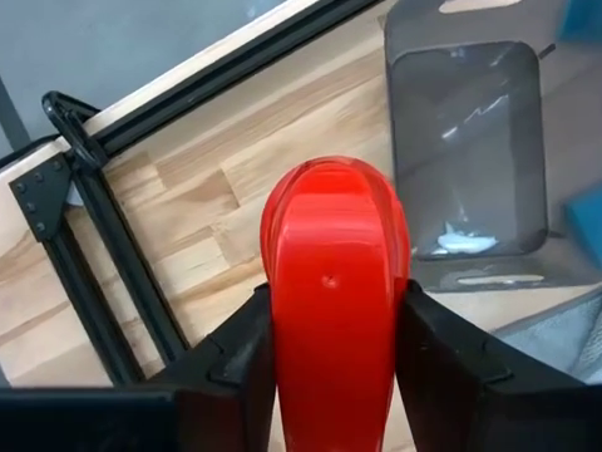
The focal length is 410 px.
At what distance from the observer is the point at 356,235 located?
84 millimetres

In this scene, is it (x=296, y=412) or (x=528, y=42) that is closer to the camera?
(x=296, y=412)

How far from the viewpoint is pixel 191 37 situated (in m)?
1.237

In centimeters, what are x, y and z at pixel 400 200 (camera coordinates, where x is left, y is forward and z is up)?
(-8.3, 34.2, 2.2)

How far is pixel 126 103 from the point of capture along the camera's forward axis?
355mm

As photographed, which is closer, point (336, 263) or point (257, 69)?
point (336, 263)

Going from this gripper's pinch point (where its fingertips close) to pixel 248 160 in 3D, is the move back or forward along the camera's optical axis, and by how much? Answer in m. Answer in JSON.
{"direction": "forward", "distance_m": 0.247}

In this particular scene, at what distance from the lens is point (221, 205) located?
0.362 meters

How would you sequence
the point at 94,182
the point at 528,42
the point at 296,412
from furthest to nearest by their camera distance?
the point at 94,182 → the point at 528,42 → the point at 296,412

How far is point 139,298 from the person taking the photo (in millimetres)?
359

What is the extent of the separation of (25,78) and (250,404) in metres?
1.618

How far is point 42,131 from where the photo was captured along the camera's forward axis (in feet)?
4.312

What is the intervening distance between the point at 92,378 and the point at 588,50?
0.478 meters

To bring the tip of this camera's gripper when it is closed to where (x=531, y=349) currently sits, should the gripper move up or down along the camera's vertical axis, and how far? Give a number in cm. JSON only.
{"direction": "down", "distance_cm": 8.0}

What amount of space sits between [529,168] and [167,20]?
123.8 centimetres

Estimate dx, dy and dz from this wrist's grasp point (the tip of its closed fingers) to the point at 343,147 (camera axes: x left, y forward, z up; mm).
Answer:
(-26, 237, 87)

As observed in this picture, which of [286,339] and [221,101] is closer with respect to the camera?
[286,339]

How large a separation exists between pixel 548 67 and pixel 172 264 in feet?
1.165

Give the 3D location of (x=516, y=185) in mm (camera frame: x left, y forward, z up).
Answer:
(-175, 331, 33)

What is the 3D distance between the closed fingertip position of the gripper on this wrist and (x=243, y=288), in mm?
263

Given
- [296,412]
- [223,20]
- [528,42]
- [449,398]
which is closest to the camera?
[449,398]

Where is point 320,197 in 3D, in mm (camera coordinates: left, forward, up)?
(-4, 90, 6)

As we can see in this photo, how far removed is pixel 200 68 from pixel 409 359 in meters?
0.321

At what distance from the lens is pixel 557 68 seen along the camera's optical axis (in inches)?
12.39

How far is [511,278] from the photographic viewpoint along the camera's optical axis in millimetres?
284

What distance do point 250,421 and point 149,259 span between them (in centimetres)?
33.2

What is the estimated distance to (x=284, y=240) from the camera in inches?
3.33
